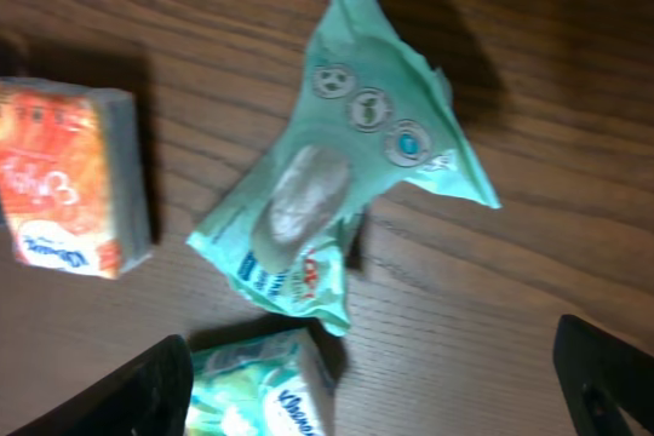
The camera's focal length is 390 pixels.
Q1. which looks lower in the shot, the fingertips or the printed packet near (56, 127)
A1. the fingertips

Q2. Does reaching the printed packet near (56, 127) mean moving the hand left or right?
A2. left

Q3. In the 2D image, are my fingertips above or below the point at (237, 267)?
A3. below

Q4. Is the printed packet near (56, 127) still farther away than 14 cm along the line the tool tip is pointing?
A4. no

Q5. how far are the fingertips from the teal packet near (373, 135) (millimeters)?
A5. 62 mm

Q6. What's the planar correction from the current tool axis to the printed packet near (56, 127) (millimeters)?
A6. left by 106 mm, up by 43 mm

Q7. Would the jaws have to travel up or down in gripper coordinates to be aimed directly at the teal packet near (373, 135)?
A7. up

